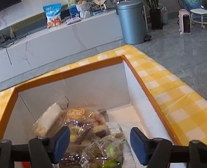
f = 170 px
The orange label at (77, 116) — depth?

I'd estimate 28.0 centimetres.

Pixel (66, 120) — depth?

I'd estimate 27.8 centimetres.

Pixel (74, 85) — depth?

I'd estimate 33.1 centimetres.

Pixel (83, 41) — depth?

I'd estimate 175.3 centimetres.

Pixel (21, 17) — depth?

I'd estimate 168.2 centimetres.

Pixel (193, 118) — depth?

I'd estimate 29.6 centimetres.

